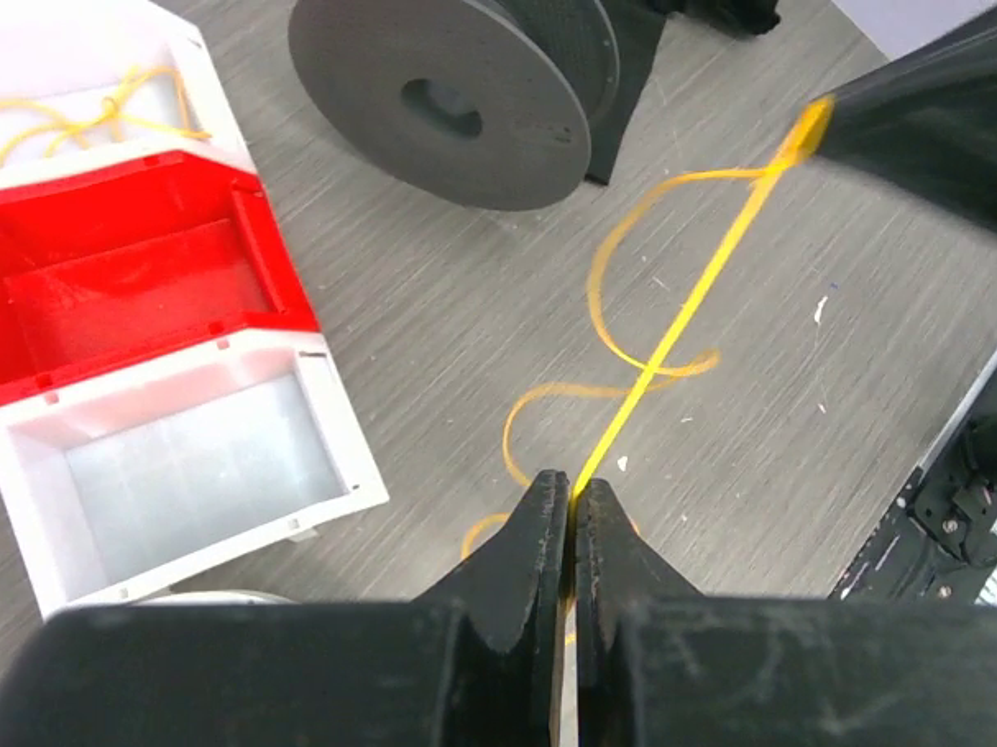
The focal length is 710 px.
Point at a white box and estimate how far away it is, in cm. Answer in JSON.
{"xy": [179, 460], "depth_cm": 45.5}
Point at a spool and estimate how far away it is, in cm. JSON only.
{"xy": [459, 86], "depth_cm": 42.2}
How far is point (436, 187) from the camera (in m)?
0.536
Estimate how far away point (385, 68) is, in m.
0.427
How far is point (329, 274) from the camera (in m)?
0.512
